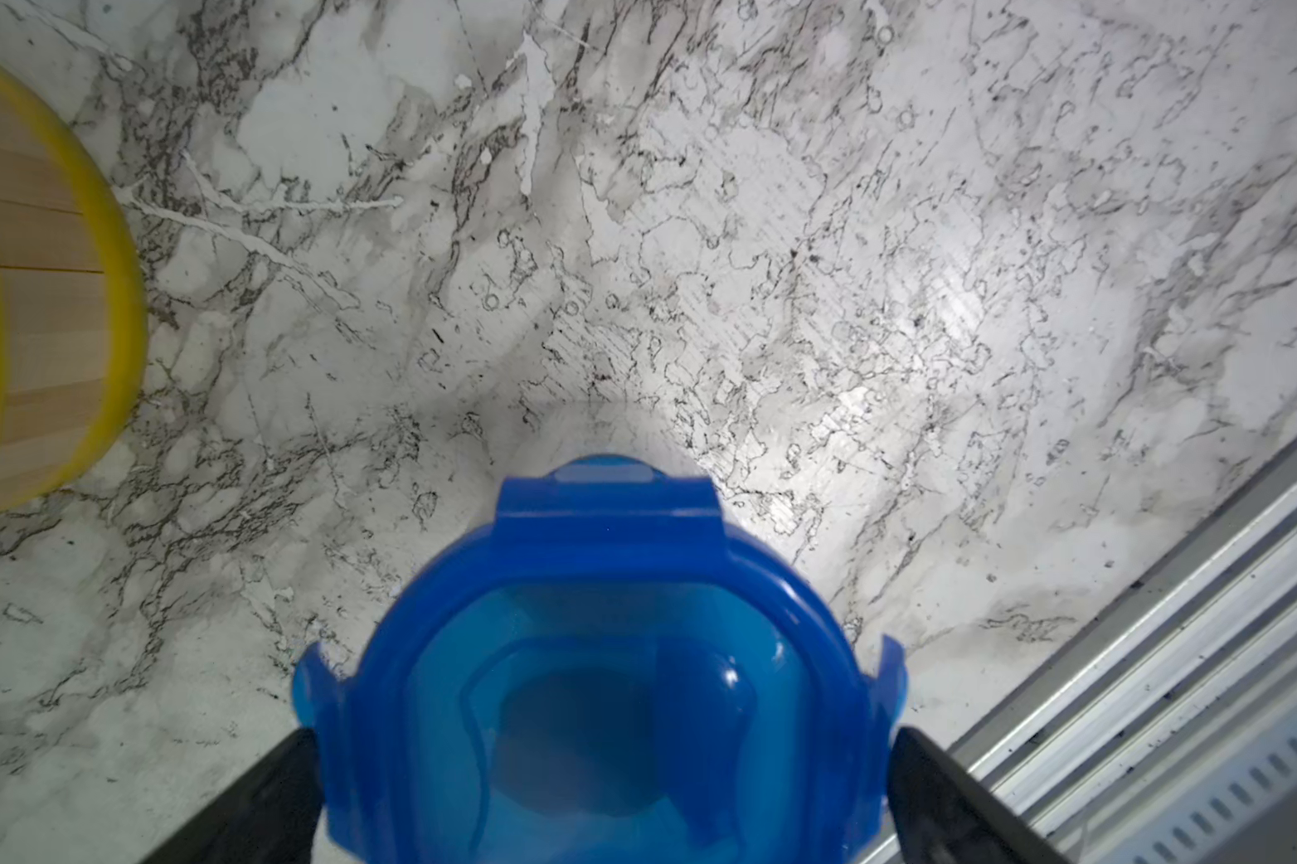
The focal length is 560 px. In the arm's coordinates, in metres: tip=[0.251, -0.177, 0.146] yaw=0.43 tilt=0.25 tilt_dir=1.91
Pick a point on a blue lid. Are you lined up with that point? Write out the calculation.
Blue lid: pixel (694, 780)
Where the gripper would land: (584, 494)
Error right in the picture ~ 0.017 m
Error up in the picture ~ -0.003 m
Picture right, in the arm's axes = (cos(yaw), sin(yaw)) = (cos(0.43), sin(0.43)) = (0.909, 0.417)
Picture up, in the arm's axes = (-sin(yaw), cos(yaw)) = (-0.417, 0.909)
Move = error right * picture right + error up * picture up = 0.017 * (0.909, 0.417) + (-0.003) * (-0.417, 0.909) = (0.017, 0.004) m
New position = tip + move = (0.251, -0.177) + (0.017, 0.004) = (0.268, -0.173) m
Length of the move = sqrt(0.017**2 + 0.004**2) = 0.017 m
Lined up (within 0.02 m)? 0.017 < 0.02, so yes
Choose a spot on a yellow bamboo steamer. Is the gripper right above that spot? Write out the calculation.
Yellow bamboo steamer: pixel (8, 324)
Where the gripper would land: (584, 494)
Error right in the picture ~ -0.168 m
Error up in the picture ~ 0.065 m
Picture right, in the arm's axes = (cos(yaw), sin(yaw)) = (cos(0.43), sin(0.43)) = (0.909, 0.417)
Picture up, in the arm's axes = (-sin(yaw), cos(yaw)) = (-0.417, 0.909)
Move = error right * picture right + error up * picture up = -0.168 * (0.909, 0.417) + 0.065 * (-0.417, 0.909) = (-0.180, -0.011) m
New position = tip + move = (0.251, -0.177) + (-0.180, -0.011) = (0.071, -0.188) m
Length of the move = sqrt((-0.180)**2 + (-0.011)**2) = 0.180 m
Lined up (within 0.02 m)? 0.180 >= 0.02, so no
